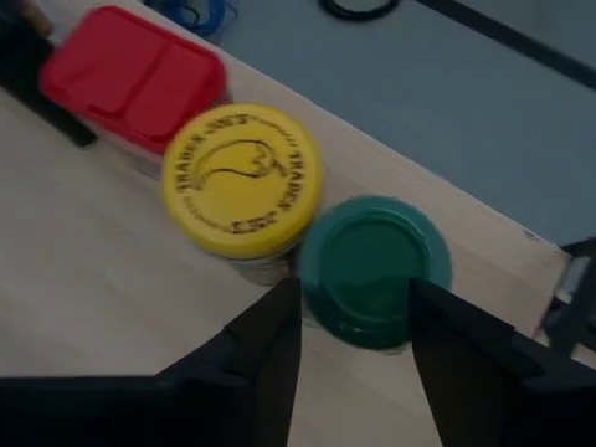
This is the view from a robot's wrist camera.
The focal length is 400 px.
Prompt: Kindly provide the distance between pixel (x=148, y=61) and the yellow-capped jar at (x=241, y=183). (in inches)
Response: roughly 3.1 in

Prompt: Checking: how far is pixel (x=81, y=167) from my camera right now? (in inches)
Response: Roughly 9.3 in from the viewpoint.

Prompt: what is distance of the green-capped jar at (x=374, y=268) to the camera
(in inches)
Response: It's 4.3 in away.

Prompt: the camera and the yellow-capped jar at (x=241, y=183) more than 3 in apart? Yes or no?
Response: Yes

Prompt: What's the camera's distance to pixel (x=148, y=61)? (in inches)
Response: About 6.3 in.

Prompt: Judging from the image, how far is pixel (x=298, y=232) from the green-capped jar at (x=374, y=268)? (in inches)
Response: Just about 1.0 in.

